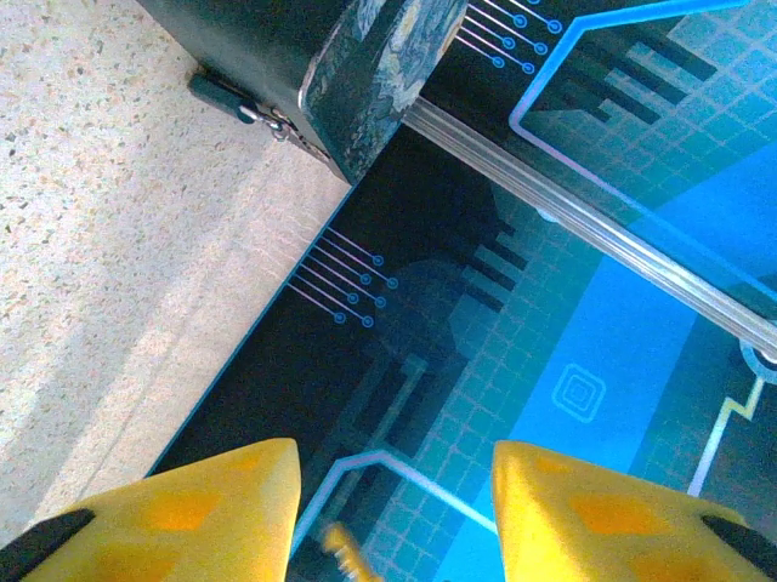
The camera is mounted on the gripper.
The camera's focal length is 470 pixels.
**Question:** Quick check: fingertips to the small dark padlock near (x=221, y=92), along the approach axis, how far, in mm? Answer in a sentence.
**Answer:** It's 163 mm.

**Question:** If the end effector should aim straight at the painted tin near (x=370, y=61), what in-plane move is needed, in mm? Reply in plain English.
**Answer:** Needs 11 mm to the left and 69 mm up to point at the painted tin near (x=370, y=61).

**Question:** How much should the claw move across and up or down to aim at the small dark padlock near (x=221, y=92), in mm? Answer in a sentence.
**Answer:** Move the gripper 80 mm to the left and 56 mm up.

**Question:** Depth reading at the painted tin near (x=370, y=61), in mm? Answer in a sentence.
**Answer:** The painted tin near (x=370, y=61) sits about 182 mm away.

